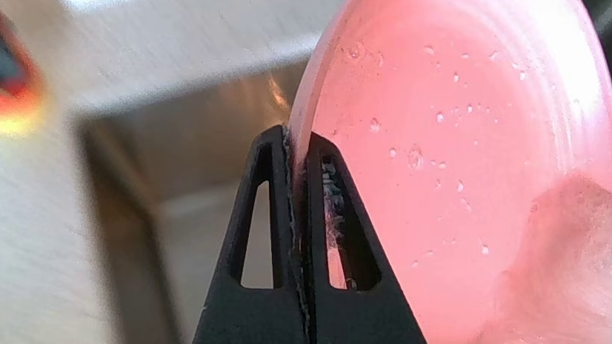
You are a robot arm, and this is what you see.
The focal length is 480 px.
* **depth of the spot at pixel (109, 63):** 13.7 in.
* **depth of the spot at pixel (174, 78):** 13.8 in.
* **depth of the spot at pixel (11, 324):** 10.5 in.
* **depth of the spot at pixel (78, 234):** 11.6 in.
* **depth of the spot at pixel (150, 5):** 14.6 in.
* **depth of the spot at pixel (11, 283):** 10.9 in.
